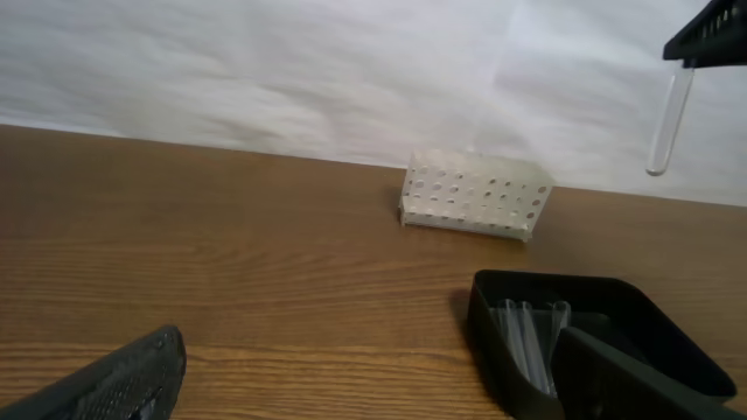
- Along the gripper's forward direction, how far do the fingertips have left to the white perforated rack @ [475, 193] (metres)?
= 0.386
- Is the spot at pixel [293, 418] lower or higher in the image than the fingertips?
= lower
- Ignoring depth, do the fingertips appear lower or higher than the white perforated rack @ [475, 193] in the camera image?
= lower
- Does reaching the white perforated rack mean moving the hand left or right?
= right
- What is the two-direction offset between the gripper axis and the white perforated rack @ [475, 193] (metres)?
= 0.118 right; 0.125 down
